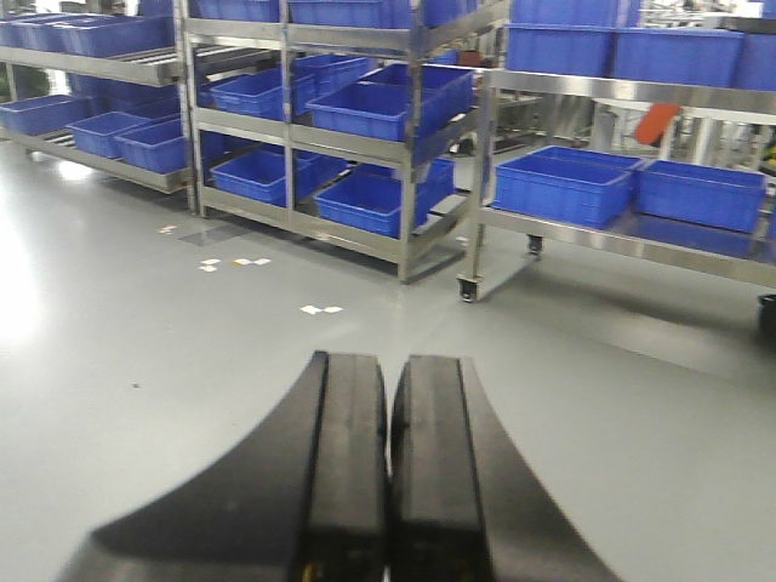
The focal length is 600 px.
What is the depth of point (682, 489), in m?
1.383
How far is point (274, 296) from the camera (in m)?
2.231
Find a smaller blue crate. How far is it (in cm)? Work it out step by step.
Location: (101, 127)
Endpoints: (77, 145), (146, 125)
Size in pixels = sqrt((146 - 77)**2 + (145 - 125)**2) = 72 px
Real size ~ 40.2 cm
Depth = focal length * real size / size in pixels = 600 * 40.2 / 72 = 335.0 cm
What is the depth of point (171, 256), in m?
2.545
